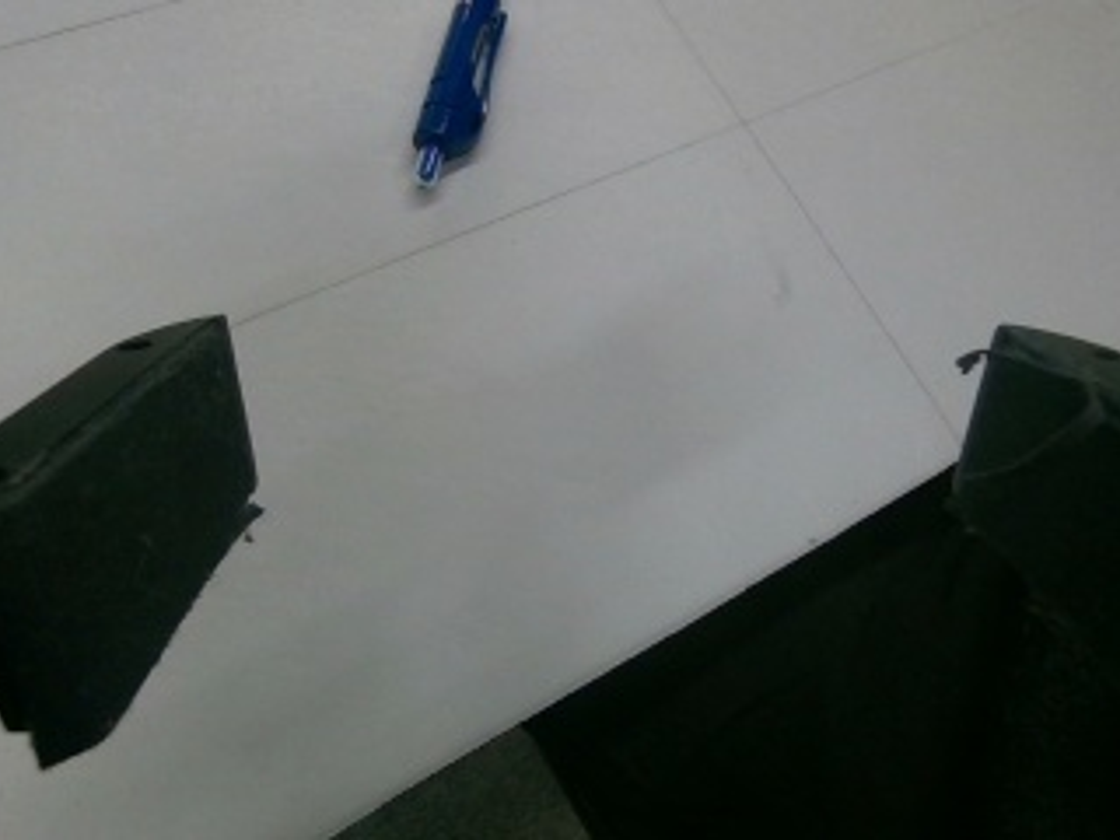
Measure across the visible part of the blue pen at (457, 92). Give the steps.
Real span ≈ 1.4 cm
Edges: (433, 85), (486, 102)
Span in pixels = √((486 - 433)² + (102 - 85)²) = 56 px
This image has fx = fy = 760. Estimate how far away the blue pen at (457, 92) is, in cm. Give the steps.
Depth = focal length × real span / span in pixels = 760 × 1.4 / 56 = 19.0 cm
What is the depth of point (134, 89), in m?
0.189
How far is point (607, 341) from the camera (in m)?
0.187
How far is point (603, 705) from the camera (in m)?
0.160
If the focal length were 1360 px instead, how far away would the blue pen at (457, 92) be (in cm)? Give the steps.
Depth = focal length × real span / span in pixels = 1360 × 1.4 / 56 = 34.0 cm
